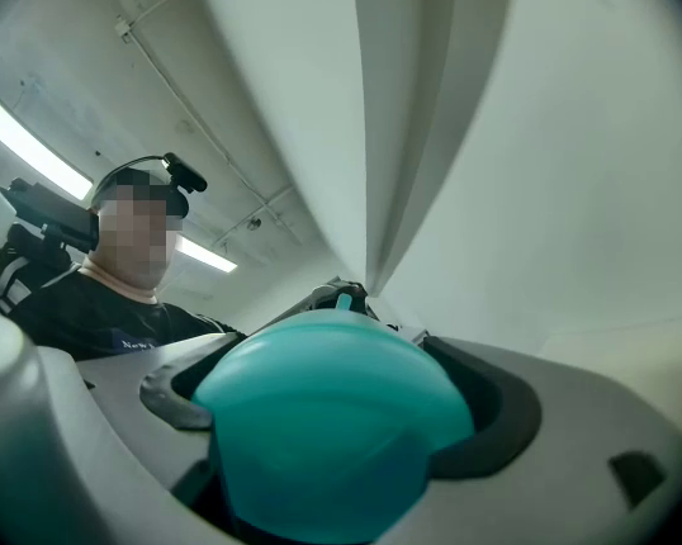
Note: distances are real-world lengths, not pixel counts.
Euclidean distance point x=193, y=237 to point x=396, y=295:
2.86 metres.
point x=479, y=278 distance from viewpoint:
0.61 metres.
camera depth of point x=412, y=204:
0.70 metres.
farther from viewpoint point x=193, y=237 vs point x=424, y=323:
Point x=193, y=237.
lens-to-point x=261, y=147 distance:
1.70 metres.
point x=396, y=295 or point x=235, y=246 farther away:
Point x=235, y=246.
